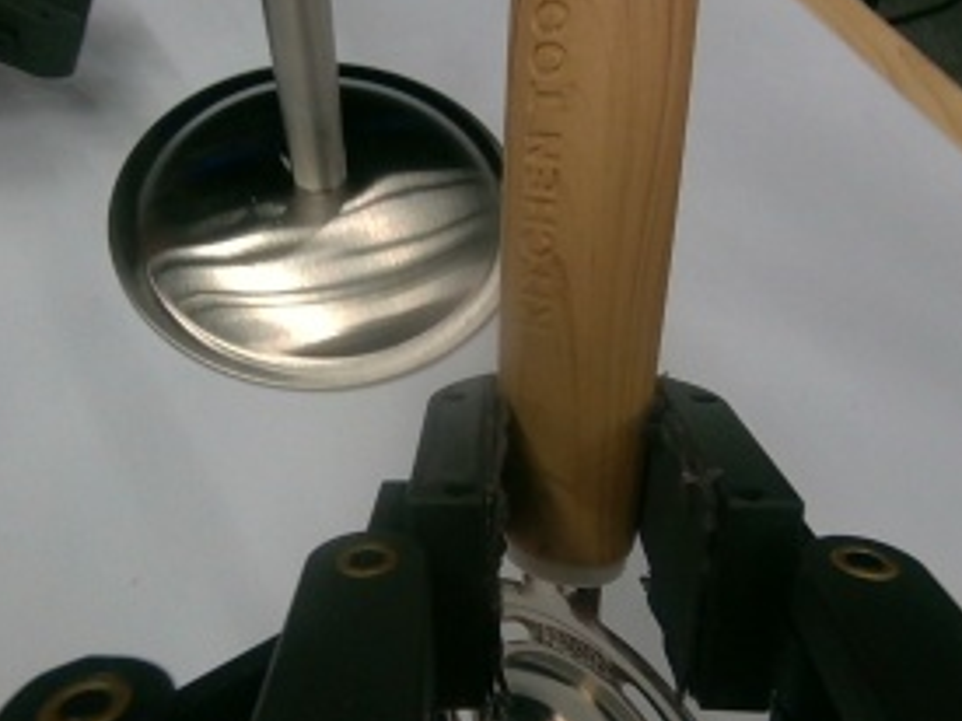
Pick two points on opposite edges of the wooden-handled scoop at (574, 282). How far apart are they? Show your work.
Real span ≈ 2.0 cm
Endpoints: (503, 278), (667, 289)
Apparent span = √((667 - 503)² + (289 - 278)²) = 164 px
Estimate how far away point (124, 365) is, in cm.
24.3
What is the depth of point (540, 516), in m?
0.102
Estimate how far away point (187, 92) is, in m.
0.294
